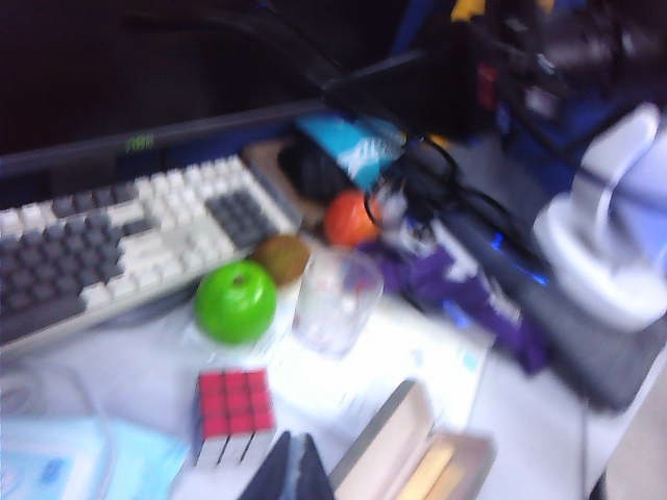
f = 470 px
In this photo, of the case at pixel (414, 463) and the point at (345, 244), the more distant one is the point at (345, 244).
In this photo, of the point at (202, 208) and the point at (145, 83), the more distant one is the point at (202, 208).
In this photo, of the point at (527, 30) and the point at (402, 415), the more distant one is the point at (402, 415).
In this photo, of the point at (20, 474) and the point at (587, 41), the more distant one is the point at (20, 474).
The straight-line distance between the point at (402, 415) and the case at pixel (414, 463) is 4.2 centimeters.
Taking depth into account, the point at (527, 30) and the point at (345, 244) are 37.3 centimeters apart.
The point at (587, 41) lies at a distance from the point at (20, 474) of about 43.7 centimeters.
